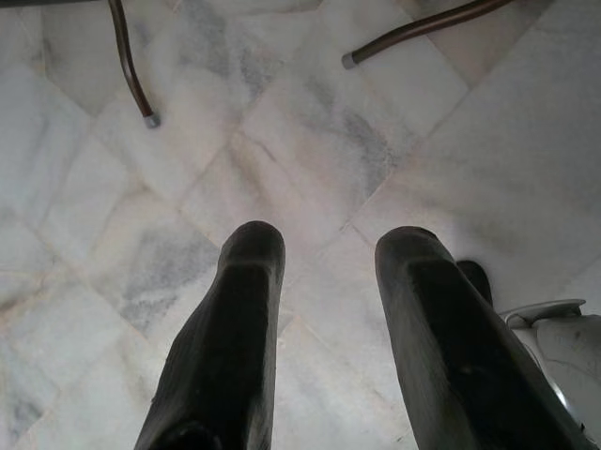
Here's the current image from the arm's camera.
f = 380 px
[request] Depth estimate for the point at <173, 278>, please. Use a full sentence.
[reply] The distance from the camera to the point at <173, 278> is 68.6 centimeters.
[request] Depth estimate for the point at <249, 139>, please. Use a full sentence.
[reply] The distance from the camera to the point at <249, 139> is 65.7 centimeters.
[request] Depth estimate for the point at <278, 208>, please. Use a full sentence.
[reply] The distance from the camera to the point at <278, 208> is 64.5 centimeters.
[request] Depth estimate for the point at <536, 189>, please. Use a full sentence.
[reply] The distance from the camera to the point at <536, 189> is 55.8 centimeters.
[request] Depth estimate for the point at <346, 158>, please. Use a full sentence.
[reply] The distance from the camera to the point at <346, 158> is 62.1 centimeters.
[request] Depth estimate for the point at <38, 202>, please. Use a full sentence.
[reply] The distance from the camera to the point at <38, 202> is 76.1 centimeters.
